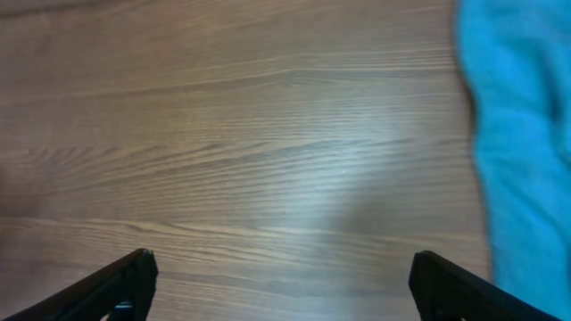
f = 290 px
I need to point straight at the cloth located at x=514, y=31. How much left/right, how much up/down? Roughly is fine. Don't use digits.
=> Twenty-six centimetres right, seven centimetres up
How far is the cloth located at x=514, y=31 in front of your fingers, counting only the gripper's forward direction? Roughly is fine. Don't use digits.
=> Twenty-eight centimetres
